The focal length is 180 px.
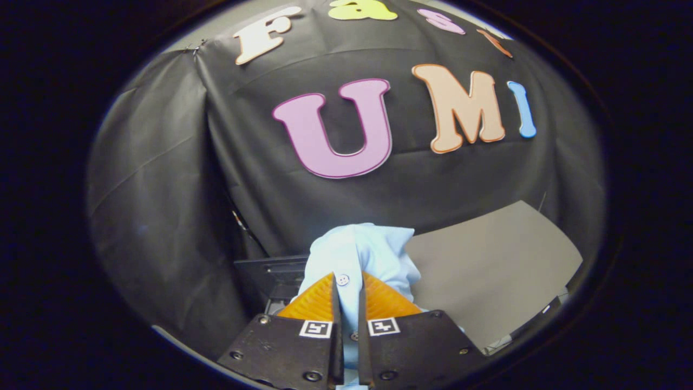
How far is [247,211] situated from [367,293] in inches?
22.47

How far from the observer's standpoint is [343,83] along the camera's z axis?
1.147ft

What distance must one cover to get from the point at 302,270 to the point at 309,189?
0.910 feet

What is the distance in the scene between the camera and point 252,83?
0.330m

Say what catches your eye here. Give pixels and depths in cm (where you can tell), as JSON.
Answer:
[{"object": "black cloth wall", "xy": [162, 189]}, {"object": "dark flat panel", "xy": [270, 271], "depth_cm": 36.2}, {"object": "light blue buttoned shirt", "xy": [361, 254]}]

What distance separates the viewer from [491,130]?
389mm

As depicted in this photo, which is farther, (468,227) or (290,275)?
(468,227)

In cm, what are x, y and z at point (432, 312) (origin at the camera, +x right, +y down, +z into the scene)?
(4.2, 6.4, 6.6)

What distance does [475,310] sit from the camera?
266 mm

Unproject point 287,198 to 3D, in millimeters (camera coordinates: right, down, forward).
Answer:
(-201, -13, 540)

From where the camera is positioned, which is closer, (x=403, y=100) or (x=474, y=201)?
(x=403, y=100)

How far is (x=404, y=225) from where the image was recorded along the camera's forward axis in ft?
1.917

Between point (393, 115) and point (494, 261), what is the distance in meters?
0.562

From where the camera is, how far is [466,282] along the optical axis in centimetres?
35.7

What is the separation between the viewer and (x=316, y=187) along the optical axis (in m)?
0.519

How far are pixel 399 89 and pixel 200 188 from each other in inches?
24.14

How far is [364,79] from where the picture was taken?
1.103 ft

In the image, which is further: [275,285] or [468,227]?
[468,227]
